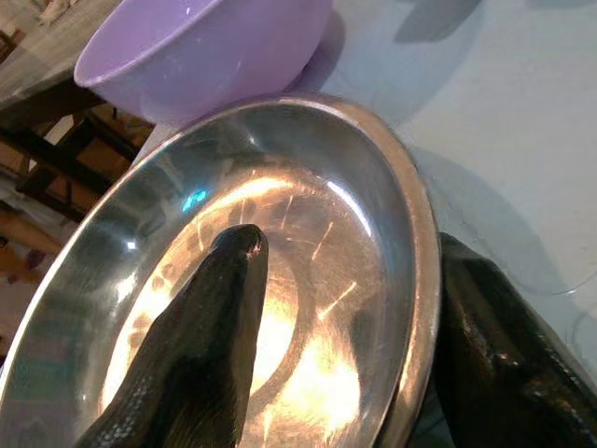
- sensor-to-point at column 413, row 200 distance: 8.8 cm
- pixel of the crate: not found
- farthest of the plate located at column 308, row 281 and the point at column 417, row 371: the plate located at column 308, row 281
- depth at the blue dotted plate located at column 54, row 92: not in this picture
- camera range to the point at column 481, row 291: 6.9 cm
